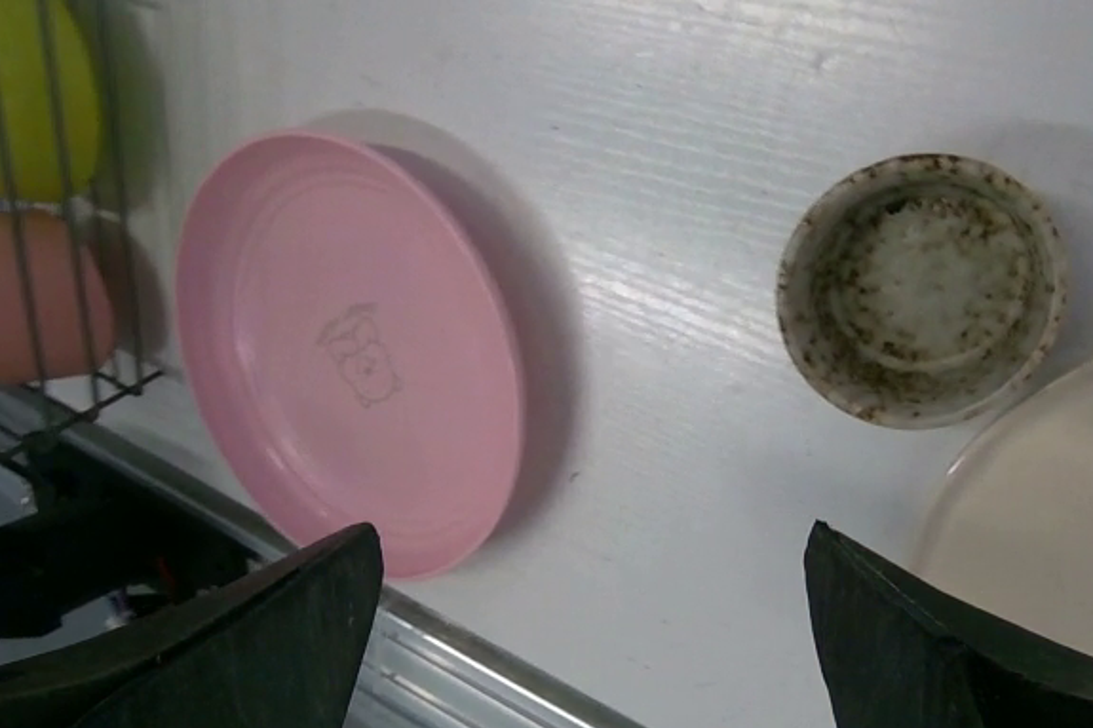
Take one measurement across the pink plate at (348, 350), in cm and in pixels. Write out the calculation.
Real size ~ 19.5 cm
Edges: (245, 144), (454, 563)
Size in the image = sqrt((454 - 245)**2 + (563 - 144)**2) = 468 px
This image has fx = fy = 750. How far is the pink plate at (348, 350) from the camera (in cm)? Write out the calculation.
Depth = focal length * real size / size in the image = 750 * 19.5 / 468 = 31.2 cm
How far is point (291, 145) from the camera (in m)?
0.299
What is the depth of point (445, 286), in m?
0.305
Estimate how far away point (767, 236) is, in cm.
24.7
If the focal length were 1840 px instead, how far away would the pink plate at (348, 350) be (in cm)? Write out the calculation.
Depth = focal length * real size / size in the image = 1840 * 19.5 / 468 = 76.7 cm
